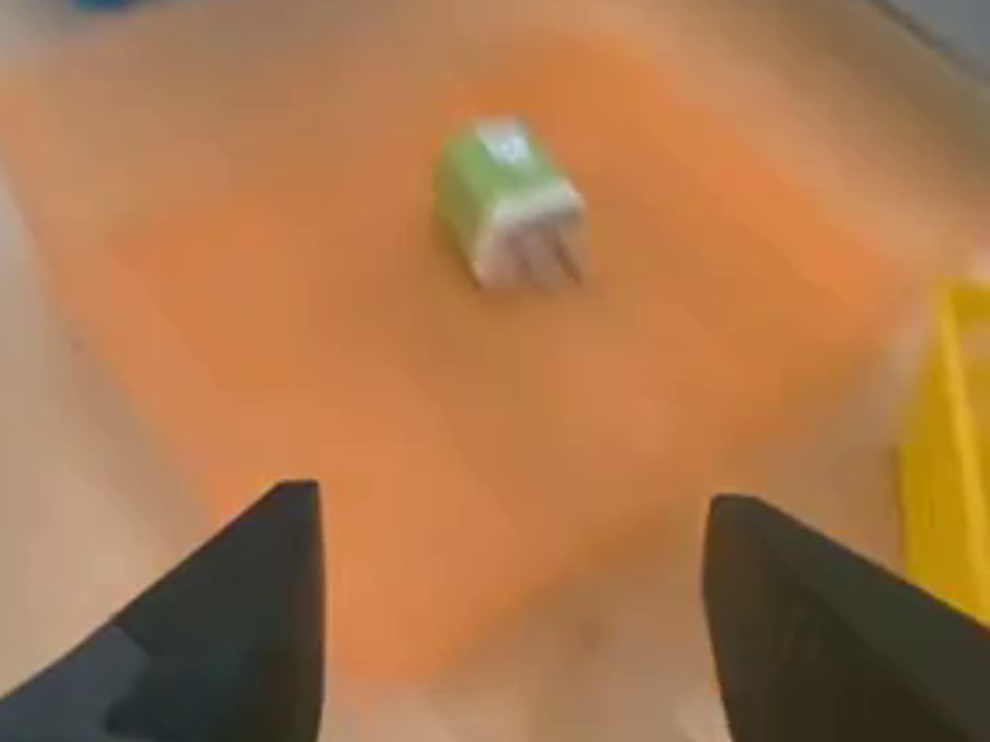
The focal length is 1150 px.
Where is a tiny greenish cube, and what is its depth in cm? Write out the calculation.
Position in the image: (505, 201)
Opposite edges: (510, 120), (510, 288)
Apparent size = 288 - 120 = 168 px
Actual size ≈ 5.1 cm
Distance = focal length × actual size / apparent size = 1150 × 5.1 / 168 = 34.9 cm
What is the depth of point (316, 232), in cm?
36.0
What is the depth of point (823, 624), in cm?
8.0
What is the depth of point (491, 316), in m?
0.349
